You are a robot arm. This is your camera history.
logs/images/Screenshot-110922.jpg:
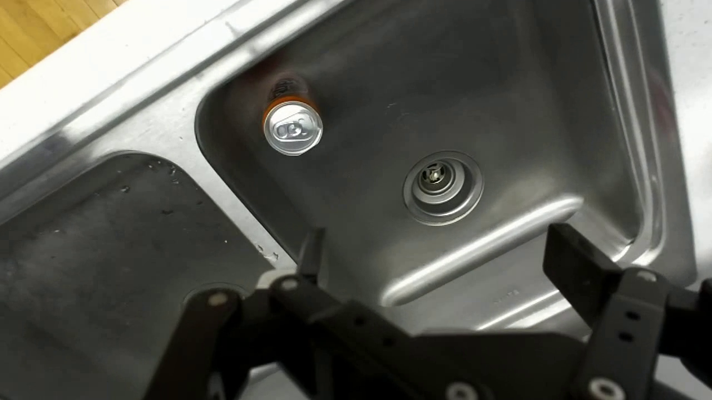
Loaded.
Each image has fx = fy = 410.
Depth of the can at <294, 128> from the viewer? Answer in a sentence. That's 37.9 cm.
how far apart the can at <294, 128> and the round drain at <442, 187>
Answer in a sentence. It's about 27.4 cm.
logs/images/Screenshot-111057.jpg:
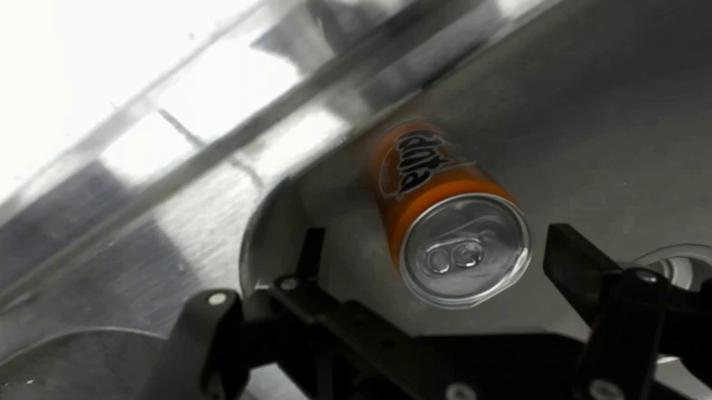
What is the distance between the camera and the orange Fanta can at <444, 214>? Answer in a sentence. I'd estimate 15.3 cm.
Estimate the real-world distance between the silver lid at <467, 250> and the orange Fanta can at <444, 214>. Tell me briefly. approx 1.9 cm
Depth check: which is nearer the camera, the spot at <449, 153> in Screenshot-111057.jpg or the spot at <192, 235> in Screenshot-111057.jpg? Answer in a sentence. It looks like the spot at <192, 235> in Screenshot-111057.jpg is nearer.
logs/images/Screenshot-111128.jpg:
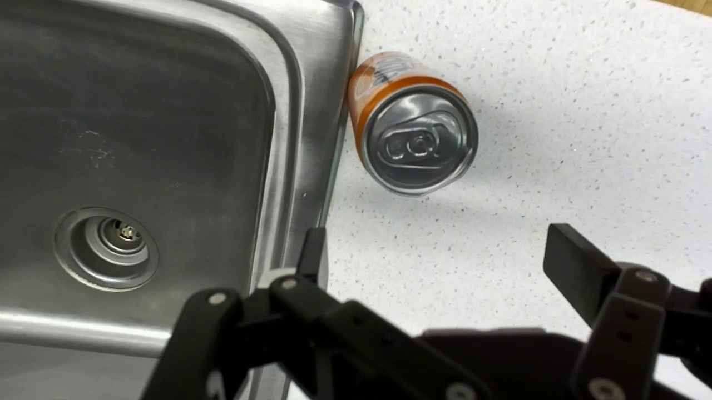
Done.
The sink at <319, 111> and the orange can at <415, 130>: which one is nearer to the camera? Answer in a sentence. The orange can is closer to the camera.
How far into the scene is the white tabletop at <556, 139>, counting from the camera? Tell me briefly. 30.1 cm.
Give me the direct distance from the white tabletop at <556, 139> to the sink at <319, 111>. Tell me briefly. Roughly 17.5 cm.
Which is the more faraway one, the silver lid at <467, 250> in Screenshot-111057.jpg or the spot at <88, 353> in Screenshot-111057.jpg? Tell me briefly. Farther: the spot at <88, 353> in Screenshot-111057.jpg
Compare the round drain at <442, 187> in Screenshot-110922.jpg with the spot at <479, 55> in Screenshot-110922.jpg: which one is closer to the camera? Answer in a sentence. The spot at <479, 55> in Screenshot-110922.jpg is nearer.
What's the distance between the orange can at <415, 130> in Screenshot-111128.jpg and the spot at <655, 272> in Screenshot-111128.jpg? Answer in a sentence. It's about 10.3 cm.
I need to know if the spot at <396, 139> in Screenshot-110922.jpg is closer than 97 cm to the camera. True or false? true
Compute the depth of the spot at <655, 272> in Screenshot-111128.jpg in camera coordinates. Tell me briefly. Maybe 11.9 cm.
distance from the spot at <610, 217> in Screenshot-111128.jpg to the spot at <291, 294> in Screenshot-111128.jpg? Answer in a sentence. It comes to 31.7 cm.
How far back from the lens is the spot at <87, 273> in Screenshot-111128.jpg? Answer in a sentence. Its depth is about 48.8 cm.
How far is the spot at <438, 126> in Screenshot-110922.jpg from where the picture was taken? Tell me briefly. Somewhere near 51.4 cm.
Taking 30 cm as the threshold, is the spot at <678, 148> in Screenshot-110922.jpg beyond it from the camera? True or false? true
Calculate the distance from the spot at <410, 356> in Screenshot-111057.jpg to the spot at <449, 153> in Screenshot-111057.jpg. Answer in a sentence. I'd say 12.2 cm.
